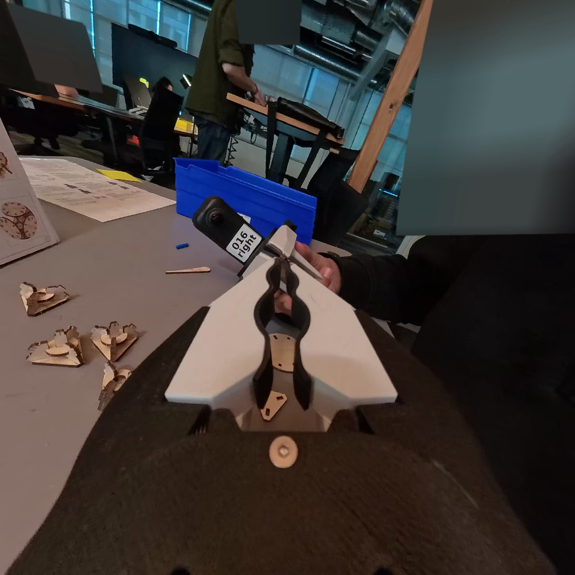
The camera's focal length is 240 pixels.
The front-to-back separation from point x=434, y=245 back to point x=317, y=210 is 183.1 cm.
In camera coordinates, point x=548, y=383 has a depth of 17.8 cm.
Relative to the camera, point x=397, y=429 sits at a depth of 5.8 cm.
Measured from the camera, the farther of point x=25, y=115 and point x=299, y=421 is point x=25, y=115.
